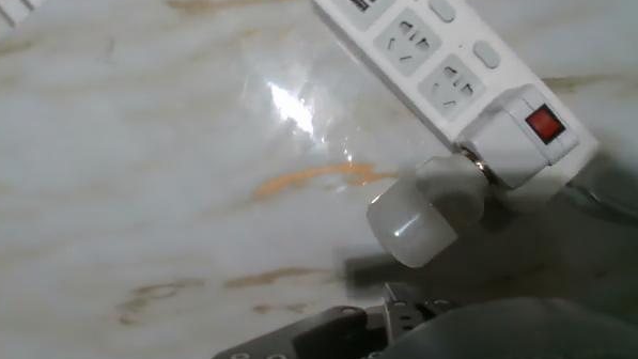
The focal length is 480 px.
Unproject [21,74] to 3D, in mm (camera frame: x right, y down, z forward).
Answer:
(-228, -81, 373)

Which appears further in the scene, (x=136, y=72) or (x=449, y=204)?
(x=136, y=72)

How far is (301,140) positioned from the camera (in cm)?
36.4

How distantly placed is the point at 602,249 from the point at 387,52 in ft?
0.702

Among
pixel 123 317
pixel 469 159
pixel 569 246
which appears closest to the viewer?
pixel 469 159

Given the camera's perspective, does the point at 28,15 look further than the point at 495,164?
Yes

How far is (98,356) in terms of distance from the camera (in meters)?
0.384

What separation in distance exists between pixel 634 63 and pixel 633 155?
0.215ft

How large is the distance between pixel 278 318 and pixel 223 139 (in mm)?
144

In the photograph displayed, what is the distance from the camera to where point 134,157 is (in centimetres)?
37.3

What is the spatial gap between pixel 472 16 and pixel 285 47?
0.435ft

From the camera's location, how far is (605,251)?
355mm

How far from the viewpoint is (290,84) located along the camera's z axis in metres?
0.362

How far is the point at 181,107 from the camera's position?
368 mm

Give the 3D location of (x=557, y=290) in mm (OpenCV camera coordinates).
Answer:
(177, 82, 359)

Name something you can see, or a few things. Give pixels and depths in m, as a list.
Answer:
- strip (420, 55): 0.323 m
- bulb (409, 224): 0.273 m
- holder (527, 134): 0.262 m

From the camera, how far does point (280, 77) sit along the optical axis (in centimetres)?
36.2

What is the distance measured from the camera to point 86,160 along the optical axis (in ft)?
1.230
